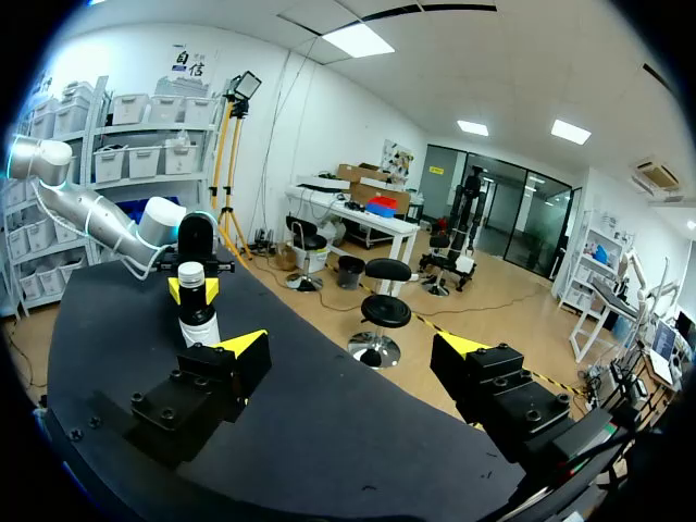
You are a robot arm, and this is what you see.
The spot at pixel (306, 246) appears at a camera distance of 6 feet.
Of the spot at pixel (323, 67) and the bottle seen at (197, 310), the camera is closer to the bottle seen at (197, 310).
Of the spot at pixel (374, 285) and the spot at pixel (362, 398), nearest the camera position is the spot at pixel (362, 398).
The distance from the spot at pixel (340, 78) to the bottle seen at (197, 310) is 11 feet.
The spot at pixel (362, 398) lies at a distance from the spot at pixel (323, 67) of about 11 feet.
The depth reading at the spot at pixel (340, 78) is 8 feet.
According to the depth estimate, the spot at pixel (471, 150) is 14 feet from the camera.
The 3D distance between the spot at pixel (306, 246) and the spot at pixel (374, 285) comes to 3 feet.
